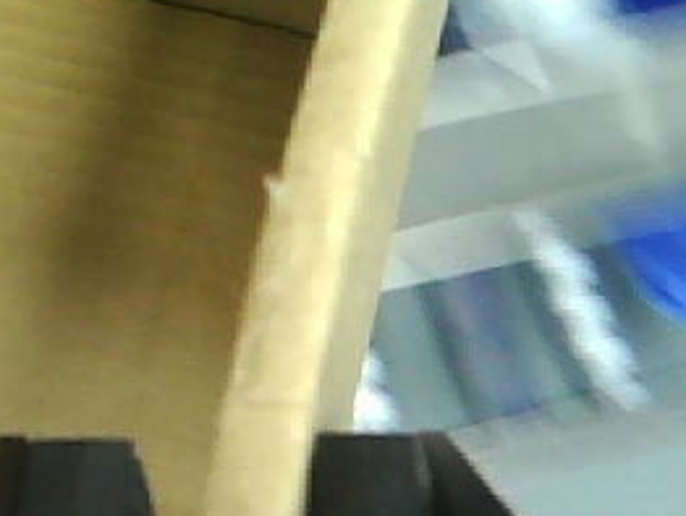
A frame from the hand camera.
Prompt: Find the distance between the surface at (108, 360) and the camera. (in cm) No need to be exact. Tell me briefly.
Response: Close to 30 centimeters.

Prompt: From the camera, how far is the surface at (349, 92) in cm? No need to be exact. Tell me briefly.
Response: 11 centimeters or so.

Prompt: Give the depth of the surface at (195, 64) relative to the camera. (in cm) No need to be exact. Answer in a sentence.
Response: It's roughly 33 centimeters from the lens.

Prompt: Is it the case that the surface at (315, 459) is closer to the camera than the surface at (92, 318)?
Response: yes

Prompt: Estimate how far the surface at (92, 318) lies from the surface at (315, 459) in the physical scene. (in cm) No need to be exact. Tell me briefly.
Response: Around 20 centimeters.

